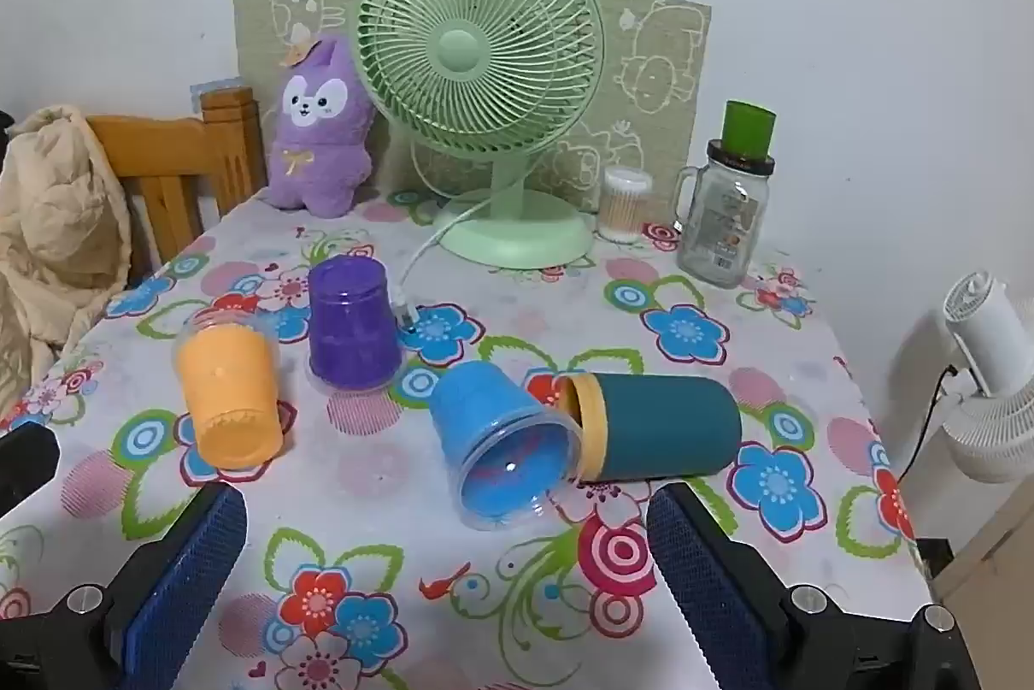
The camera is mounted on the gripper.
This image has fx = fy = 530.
Query: If a banner gradually covered the image from the top down, which of the green desk fan or the purple cup at (352, 324) would be hidden first?
Result: The green desk fan
Query: If this photo were rotated 90 degrees counterclockwise, would the green desk fan be above or below the orange cup at (232, 399)?
Result: Above
Query: In image terms, which way, left or right, should the gripper shift to go from the purple cup at (352, 324) over to the dark teal cup at (655, 429)?
Result: Right
Query: After turning the picture upside down, would the dark teal cup at (655, 429) end up nearer the top edge than the purple cup at (352, 324)?
Result: Yes
Query: Would pulling the green desk fan toward the orange cup at (232, 399) mean dragging it to the right in the image?
Result: No
Query: To put the purple cup at (352, 324) on the opposite side of the dark teal cup at (655, 429) in the camera's view, should it be moved right or left?
Result: Right
